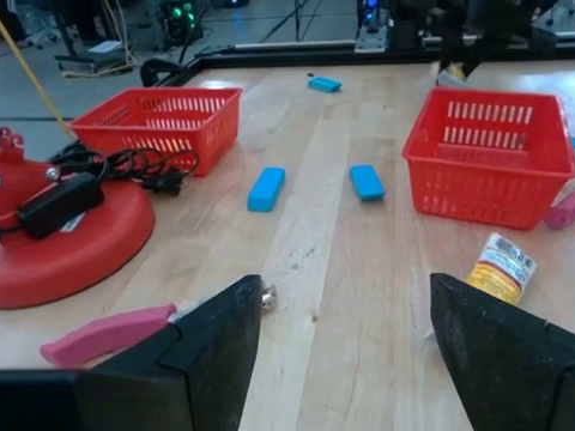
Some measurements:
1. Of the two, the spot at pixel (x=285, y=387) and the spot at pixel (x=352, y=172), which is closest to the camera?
spot at pixel (x=285, y=387)
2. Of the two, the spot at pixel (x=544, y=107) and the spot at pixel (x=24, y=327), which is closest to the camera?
spot at pixel (x=24, y=327)
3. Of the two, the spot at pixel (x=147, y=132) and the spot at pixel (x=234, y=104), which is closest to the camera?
spot at pixel (x=147, y=132)
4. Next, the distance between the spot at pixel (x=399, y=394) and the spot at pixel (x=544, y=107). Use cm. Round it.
30
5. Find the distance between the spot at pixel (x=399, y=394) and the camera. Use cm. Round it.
20
